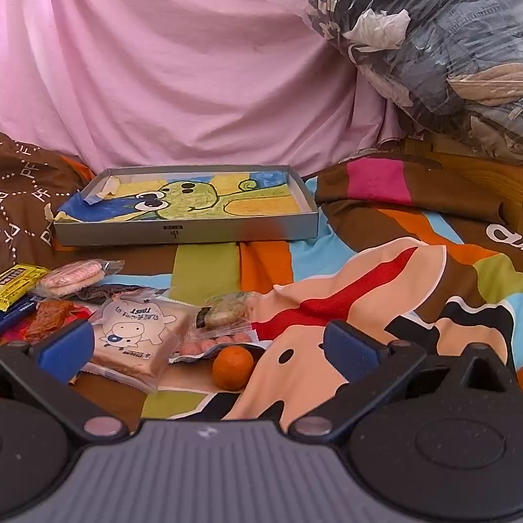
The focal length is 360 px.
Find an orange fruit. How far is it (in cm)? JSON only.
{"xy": [233, 363], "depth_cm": 26.4}
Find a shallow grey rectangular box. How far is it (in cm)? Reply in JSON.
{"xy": [300, 225], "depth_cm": 43.3}
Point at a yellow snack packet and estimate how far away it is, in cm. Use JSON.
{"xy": [7, 287], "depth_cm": 35.8}
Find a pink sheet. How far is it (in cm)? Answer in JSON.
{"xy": [109, 38], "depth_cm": 63.7}
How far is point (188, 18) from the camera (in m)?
0.631
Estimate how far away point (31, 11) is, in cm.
59.2
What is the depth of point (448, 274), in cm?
25.7
